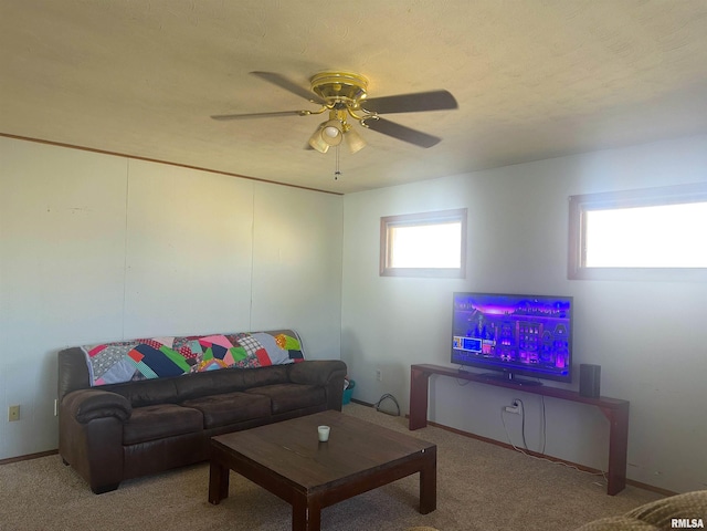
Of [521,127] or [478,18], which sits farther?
[521,127]

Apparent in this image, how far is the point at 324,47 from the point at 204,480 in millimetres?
2948

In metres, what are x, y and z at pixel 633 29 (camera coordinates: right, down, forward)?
(1.11, -0.93, 1.92)

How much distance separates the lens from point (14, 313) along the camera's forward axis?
3715mm

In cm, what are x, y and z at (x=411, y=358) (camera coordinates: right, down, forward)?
(61, 98, 511)

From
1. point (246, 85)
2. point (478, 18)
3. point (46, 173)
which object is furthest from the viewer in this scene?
point (46, 173)

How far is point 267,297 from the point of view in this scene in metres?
5.29

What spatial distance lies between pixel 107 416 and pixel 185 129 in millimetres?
2015

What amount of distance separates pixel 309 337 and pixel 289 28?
4.13 metres

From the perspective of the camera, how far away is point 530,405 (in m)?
4.14

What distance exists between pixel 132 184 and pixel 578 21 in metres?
3.71

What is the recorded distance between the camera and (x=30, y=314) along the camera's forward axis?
3781 millimetres

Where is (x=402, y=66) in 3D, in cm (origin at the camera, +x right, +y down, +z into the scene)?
(23, -95, 232)

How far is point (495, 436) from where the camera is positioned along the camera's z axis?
437 cm

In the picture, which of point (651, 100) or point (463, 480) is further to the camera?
point (463, 480)

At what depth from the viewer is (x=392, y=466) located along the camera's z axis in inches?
110

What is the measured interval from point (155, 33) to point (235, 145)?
178cm

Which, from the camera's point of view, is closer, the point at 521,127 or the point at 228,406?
the point at 521,127

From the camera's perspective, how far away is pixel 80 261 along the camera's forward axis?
158 inches

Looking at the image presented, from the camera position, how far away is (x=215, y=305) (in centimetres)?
485

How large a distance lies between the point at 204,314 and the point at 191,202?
1090 millimetres

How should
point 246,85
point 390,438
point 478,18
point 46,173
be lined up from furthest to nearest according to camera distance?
point 46,173 → point 390,438 → point 246,85 → point 478,18

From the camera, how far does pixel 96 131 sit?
3516mm
